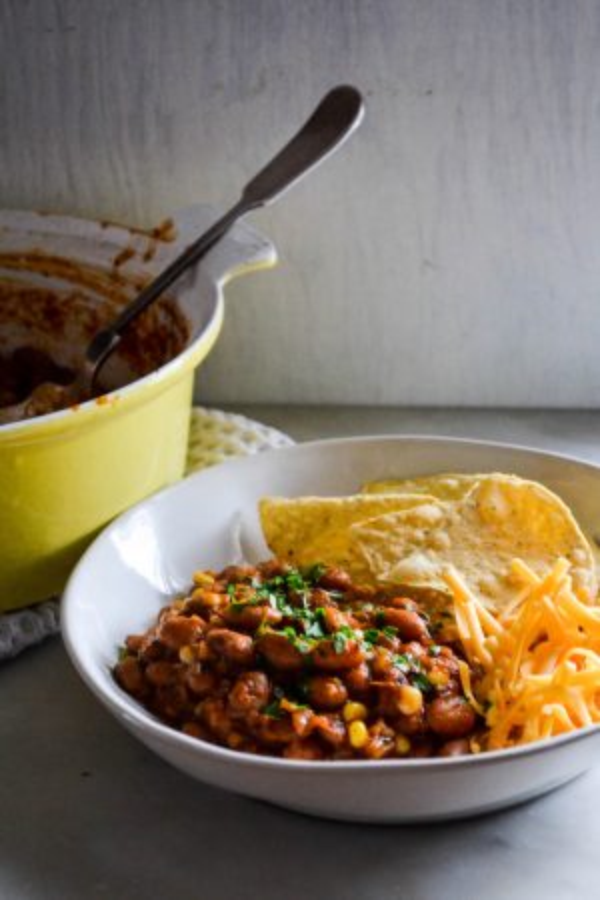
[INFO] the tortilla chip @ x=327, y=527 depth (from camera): 0.79 m
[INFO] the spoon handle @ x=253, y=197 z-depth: 0.86 m
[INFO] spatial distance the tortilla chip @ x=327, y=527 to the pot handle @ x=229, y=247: 0.13 m
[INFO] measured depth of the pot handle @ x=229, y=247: 0.85 m
